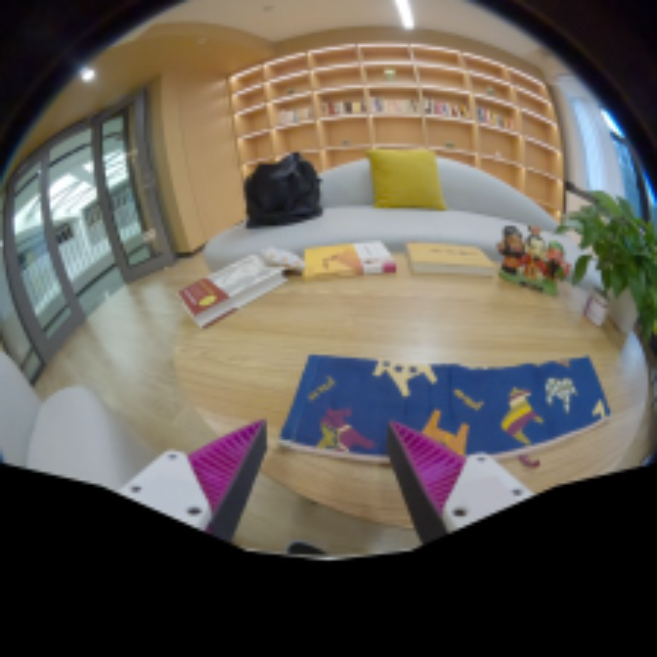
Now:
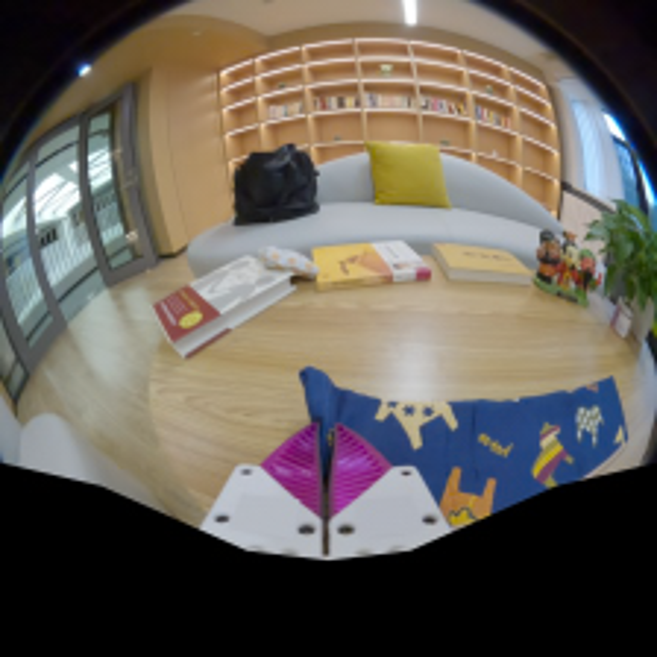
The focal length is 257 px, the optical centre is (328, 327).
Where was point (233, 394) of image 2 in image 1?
[234, 349]
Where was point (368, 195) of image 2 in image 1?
[369, 198]
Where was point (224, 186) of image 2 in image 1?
[239, 188]
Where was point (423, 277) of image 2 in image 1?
[390, 270]
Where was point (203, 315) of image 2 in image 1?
[217, 297]
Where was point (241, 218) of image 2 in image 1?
[253, 221]
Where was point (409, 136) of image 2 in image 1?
[415, 139]
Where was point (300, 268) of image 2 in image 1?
[291, 264]
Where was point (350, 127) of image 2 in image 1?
[358, 131]
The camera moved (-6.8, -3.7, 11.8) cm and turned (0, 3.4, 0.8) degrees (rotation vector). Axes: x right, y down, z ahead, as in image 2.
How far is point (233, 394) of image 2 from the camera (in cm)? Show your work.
In image 1: (234, 349)
Lens distortion: too large to triangulate
Depth by eye: about 26.4 cm
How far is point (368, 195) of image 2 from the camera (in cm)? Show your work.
In image 1: (369, 198)
Lens distortion: too large to triangulate
Depth by eye: about 121.4 cm
